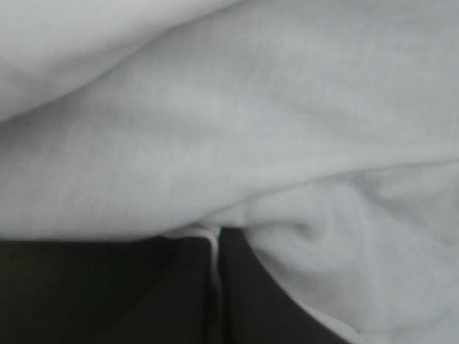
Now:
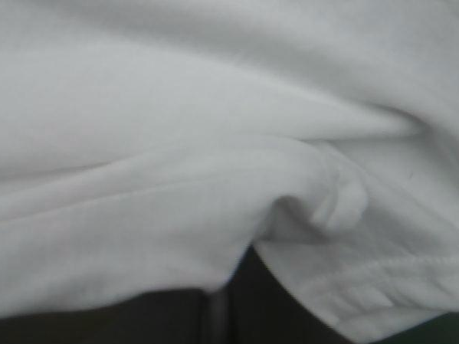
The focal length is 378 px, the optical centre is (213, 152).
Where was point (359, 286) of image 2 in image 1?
out of view
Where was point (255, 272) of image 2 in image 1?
on the gripper
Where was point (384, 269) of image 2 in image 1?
out of view
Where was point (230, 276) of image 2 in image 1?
on the gripper
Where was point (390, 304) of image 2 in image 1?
out of view
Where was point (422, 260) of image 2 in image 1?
out of view
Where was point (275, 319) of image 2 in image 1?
on the gripper
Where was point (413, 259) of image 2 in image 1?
out of view
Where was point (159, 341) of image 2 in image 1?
on the gripper
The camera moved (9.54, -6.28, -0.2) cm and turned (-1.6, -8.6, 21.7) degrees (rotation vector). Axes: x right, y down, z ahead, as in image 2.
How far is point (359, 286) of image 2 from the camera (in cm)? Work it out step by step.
In image 1: out of view, so can't triangulate
Depth ≈ 12.2 cm
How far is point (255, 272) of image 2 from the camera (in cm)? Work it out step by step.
In image 1: it moves with the camera, so can't triangulate
Depth ≈ 8.7 cm
